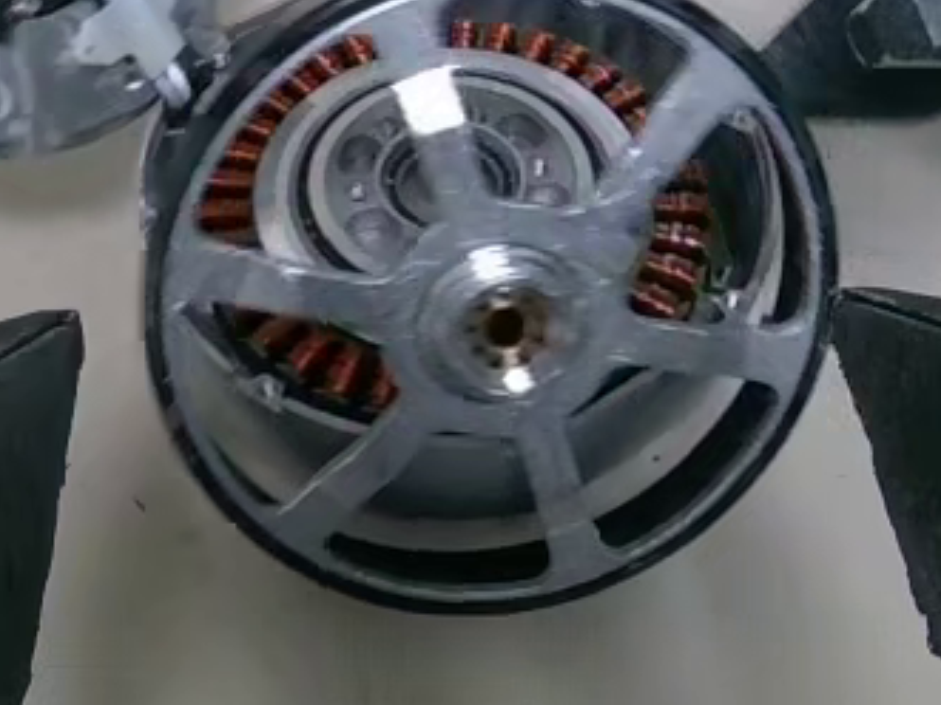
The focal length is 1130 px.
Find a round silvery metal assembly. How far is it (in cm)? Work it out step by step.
Position in the image: (487, 217)
Opposite edges: (146, 282), (834, 282)
Size in pixels = 834 − 146 = 688 px
Physical size ≈ 7.3 cm
Distance = focal length × physical size / size in pixels = 1130 × 7.3 / 688 = 12.0 cm
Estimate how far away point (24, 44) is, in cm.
13.9
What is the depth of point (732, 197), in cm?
12.1
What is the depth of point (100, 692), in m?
0.133
